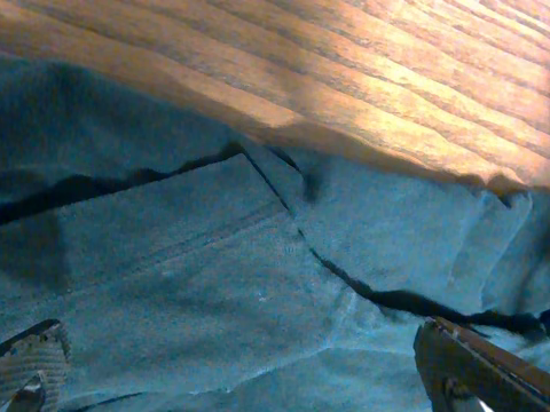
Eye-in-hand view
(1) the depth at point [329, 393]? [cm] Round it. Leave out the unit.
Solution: 20
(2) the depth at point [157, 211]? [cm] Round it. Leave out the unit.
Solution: 13
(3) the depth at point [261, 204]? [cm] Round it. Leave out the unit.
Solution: 14
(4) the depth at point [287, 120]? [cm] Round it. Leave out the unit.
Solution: 15
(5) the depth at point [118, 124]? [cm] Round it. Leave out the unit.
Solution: 12
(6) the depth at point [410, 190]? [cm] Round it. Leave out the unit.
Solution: 18
